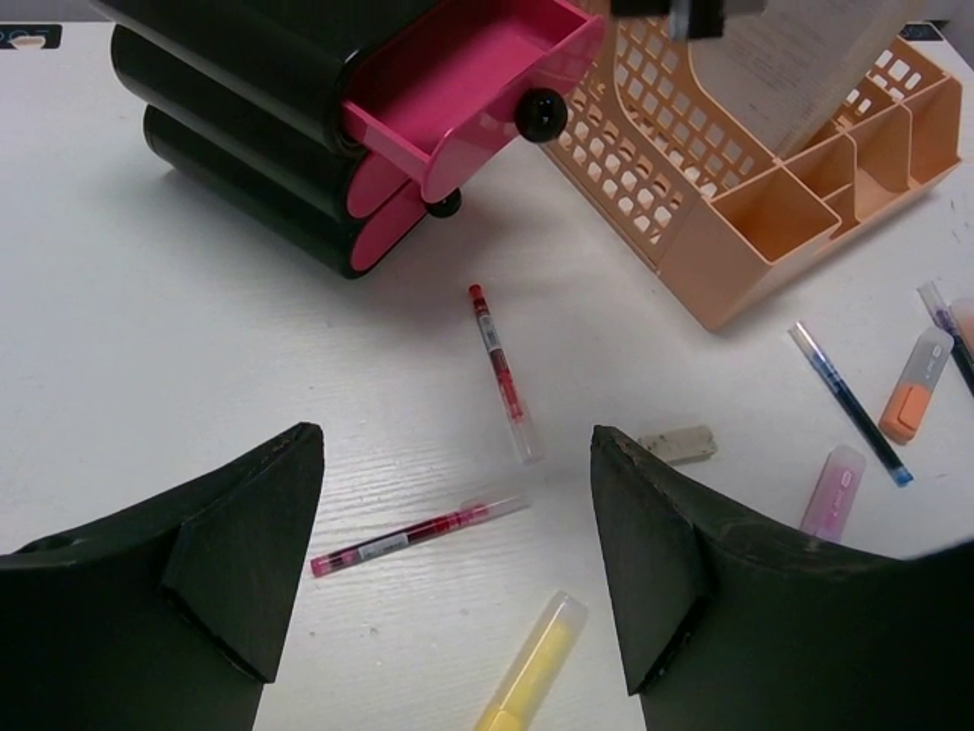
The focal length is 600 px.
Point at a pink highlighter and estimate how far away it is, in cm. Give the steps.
Position in the image: (843, 471)
Opposite edges: (816, 486), (853, 499)
Span in the image = sqrt((853 - 816)^2 + (499 - 486)^2) = 39 px
Actual span: about 2.7 cm
Distance = focal length * actual span / span in the image = 600 * 2.7 / 39 = 41.5 cm
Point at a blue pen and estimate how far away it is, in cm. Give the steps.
Position in the image: (816, 357)
Opposite edges: (795, 326), (907, 484)
Span in the image = sqrt((907 - 795)^2 + (484 - 326)^2) = 194 px
Actual span: about 14.1 cm
Distance = focal length * actual span / span in the image = 600 * 14.1 / 194 = 43.6 cm
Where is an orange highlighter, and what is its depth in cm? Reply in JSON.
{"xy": [907, 404], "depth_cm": 44.7}
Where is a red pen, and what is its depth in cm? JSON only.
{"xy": [519, 418], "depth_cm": 41.6}
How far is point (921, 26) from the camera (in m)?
0.746
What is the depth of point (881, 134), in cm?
52.1
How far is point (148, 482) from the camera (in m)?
0.367
